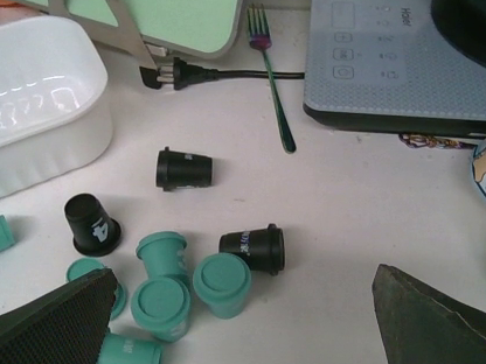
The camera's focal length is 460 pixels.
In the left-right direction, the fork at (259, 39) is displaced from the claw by 2.2 cm to the right.
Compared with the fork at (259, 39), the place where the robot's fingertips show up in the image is lower.
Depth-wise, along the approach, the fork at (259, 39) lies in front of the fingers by 38.8 cm.
